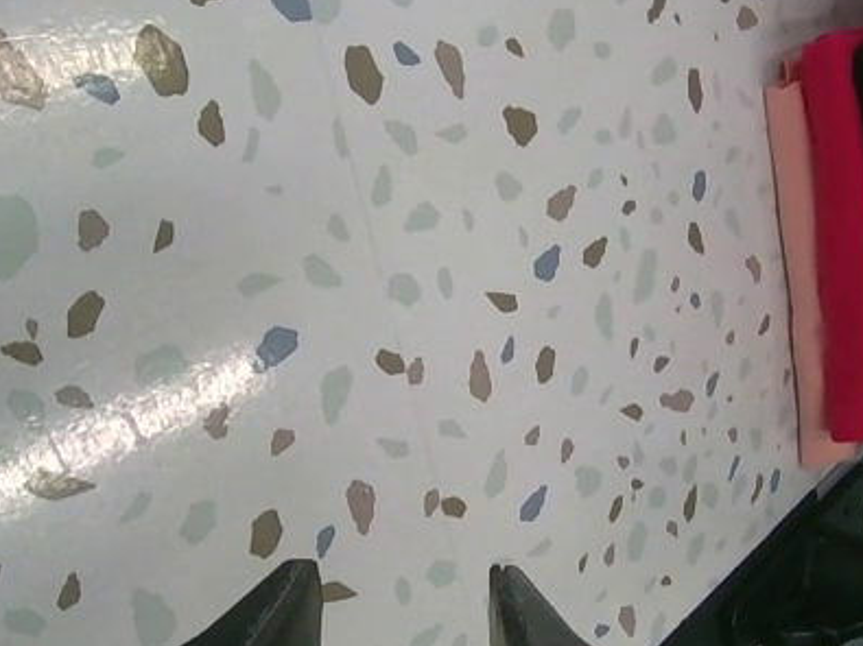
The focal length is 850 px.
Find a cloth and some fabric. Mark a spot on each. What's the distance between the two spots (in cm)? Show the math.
Cloth: at (787, 116), depth ≈ 45.5 cm
Fabric: at (844, 204), depth ≈ 45.1 cm
Offset across the image ≈ 5.6 cm
Depth offset = 45.5 - 45.1 = 0.4 cm
Total distance = √(offset across the image² + depth offset²) = √(5.6² + 0.4²) = 5.6 cm
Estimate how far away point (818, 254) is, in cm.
47.9
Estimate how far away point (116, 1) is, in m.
0.226
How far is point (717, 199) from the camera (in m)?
0.439
